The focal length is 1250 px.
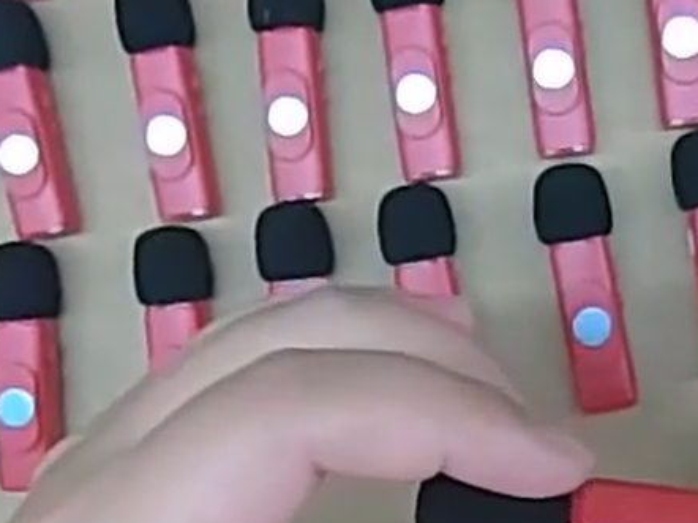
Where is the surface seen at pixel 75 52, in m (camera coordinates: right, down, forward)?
(-0.075, -0.058, 0.358)

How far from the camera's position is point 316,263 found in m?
0.338

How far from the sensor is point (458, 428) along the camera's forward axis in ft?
0.551

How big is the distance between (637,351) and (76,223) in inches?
6.14

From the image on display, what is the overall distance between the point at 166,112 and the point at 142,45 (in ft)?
0.067

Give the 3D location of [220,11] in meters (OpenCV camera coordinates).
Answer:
(-0.035, -0.069, 0.355)

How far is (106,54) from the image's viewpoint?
36.0cm

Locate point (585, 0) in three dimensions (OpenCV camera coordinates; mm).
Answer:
(64, -71, 336)

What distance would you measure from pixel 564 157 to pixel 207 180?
96 millimetres

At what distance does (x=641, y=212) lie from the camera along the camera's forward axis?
13.05 inches

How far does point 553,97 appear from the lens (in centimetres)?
32.4

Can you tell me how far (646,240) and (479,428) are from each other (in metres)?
0.176

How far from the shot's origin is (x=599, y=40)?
1.100ft

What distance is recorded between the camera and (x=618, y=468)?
1.081 ft

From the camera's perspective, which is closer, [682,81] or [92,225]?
[682,81]

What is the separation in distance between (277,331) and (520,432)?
1.54 inches

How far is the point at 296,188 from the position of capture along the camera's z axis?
1.100 feet

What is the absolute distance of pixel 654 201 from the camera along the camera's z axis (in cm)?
33.1
